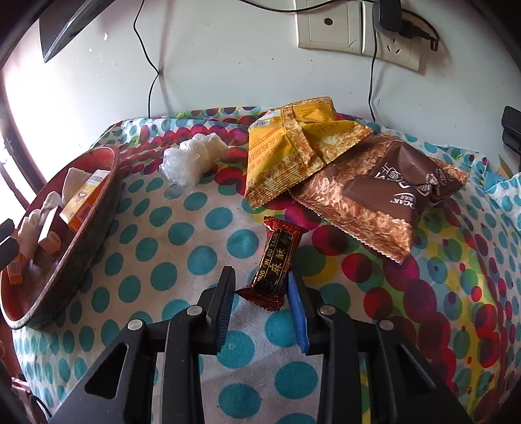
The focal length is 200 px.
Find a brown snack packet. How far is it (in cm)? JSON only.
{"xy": [374, 195], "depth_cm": 11.6}
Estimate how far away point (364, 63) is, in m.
0.176
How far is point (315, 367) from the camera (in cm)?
9.1
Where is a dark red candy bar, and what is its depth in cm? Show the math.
Location: (277, 257)
Endpoints: (256, 305), (288, 222)
Span in the image = sqrt((288 - 256)^2 + (305 - 222)^2) = 89 px
Real span: about 5.7 cm
Depth = focal length * real span / span in the image = 200 * 5.7 / 89 = 12.8 cm
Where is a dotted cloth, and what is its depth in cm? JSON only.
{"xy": [182, 247], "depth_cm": 15.2}
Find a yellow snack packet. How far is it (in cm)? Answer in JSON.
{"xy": [287, 146], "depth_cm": 14.8}
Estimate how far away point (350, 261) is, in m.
0.130
